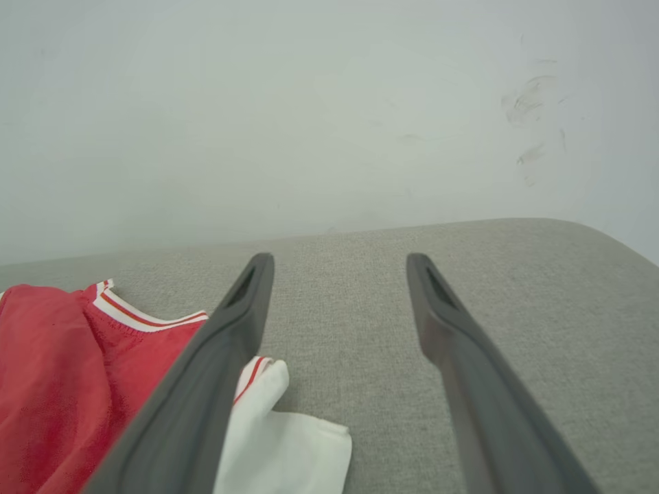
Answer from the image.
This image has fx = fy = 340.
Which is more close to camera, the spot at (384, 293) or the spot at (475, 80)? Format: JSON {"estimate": "spot at (384, 293)"}
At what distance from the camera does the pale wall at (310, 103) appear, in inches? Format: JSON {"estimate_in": 20.2}
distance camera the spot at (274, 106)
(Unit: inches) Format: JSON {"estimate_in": 20.3}
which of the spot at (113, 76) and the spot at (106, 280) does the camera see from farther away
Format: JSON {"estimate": "spot at (113, 76)"}
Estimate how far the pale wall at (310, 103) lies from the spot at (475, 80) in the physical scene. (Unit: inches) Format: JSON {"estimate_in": 9.9}
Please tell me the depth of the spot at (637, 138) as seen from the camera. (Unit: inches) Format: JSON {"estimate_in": 21.0}
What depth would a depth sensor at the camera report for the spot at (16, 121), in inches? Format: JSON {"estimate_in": 20.7}
